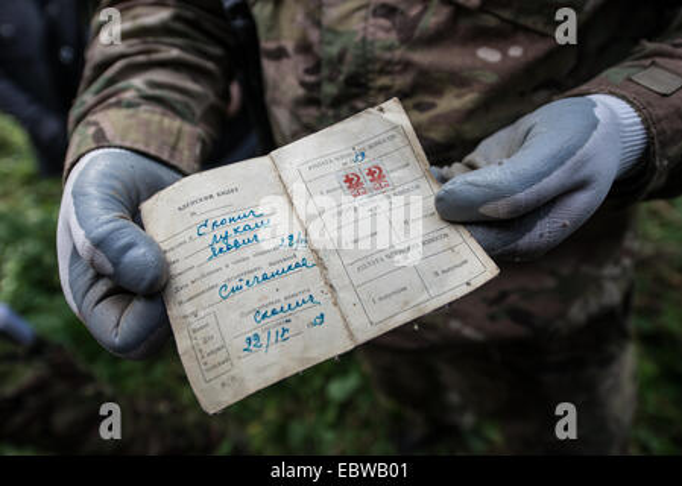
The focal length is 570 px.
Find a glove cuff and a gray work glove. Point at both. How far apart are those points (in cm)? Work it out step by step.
Glove cuff: pixel (625, 129), depth ≈ 29.1 cm
Gray work glove: pixel (541, 175), depth ≈ 26.9 cm
Gap across the image ≈ 5.6 cm
Depth gap = 29.1 - 26.9 = 2.2 cm
Total distance = √(gap across the image² + depth gap²) = √(5.6² + 2.2²) = 6.0 cm
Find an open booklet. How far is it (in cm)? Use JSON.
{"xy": [306, 254], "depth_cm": 28.9}
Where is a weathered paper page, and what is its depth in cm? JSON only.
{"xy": [242, 283], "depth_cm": 28.2}
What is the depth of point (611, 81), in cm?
30.1
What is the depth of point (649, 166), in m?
0.297
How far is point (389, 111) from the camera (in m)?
0.313
